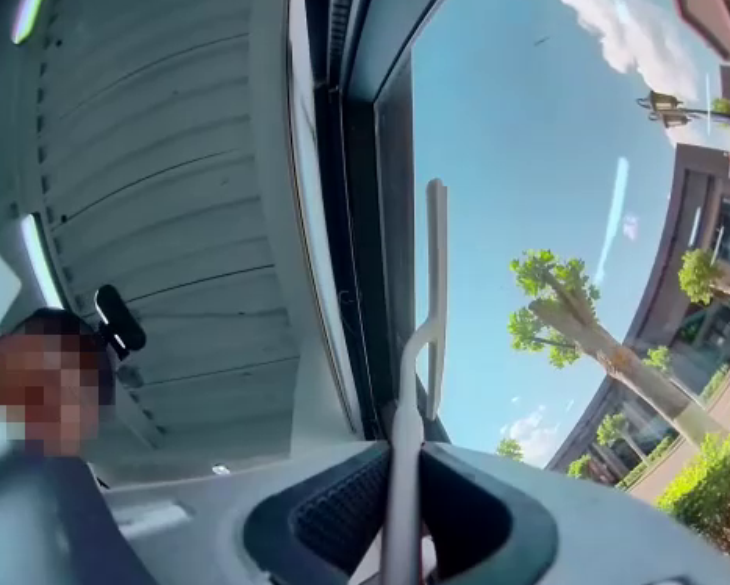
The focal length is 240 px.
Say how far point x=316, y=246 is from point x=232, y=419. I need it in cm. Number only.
209.6

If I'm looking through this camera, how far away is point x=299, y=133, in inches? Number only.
14.5

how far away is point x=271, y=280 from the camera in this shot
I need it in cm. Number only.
147.4

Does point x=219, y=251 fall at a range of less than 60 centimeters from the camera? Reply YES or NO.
NO

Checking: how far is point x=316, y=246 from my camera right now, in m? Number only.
0.436

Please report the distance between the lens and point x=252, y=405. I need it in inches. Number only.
70.1

